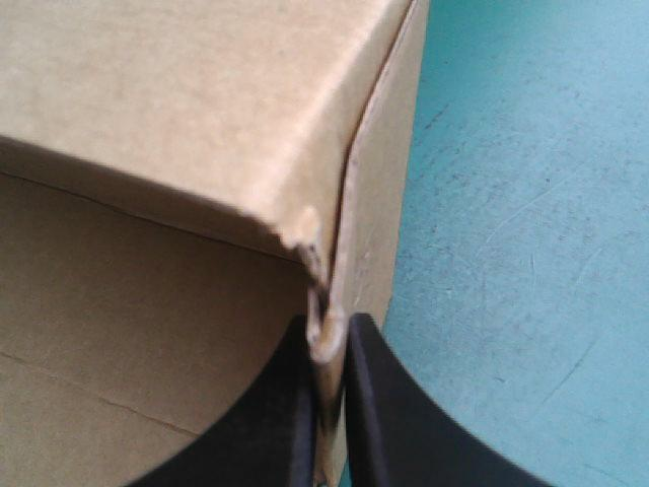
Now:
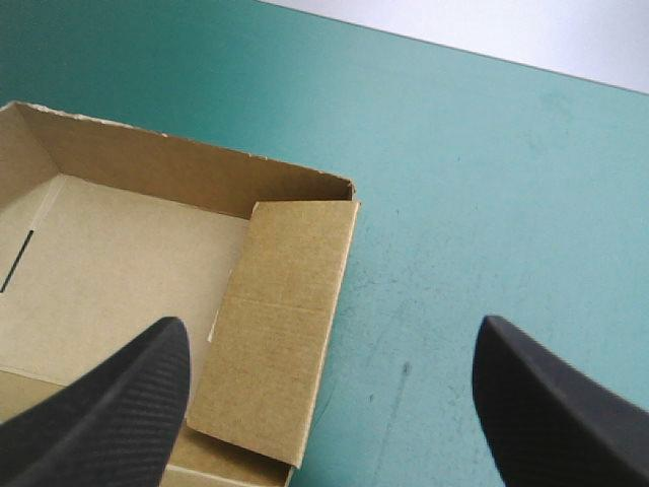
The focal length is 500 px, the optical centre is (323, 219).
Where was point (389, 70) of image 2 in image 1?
out of view
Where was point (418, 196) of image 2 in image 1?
out of view
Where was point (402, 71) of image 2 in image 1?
out of view
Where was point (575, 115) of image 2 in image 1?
out of view
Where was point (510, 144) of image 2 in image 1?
out of view
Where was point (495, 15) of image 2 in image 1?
out of view
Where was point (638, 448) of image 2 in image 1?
on the gripper
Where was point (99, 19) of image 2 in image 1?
out of view
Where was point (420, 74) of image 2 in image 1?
out of view
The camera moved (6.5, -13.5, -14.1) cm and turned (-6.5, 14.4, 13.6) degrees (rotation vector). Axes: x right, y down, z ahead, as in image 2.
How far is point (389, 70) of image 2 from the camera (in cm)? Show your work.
Same point in image 1: out of view, so can't triangulate
Depth ≈ 54.4 cm
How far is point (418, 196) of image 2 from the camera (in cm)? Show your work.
Same point in image 1: out of view, so can't triangulate
Depth ≈ 48.7 cm
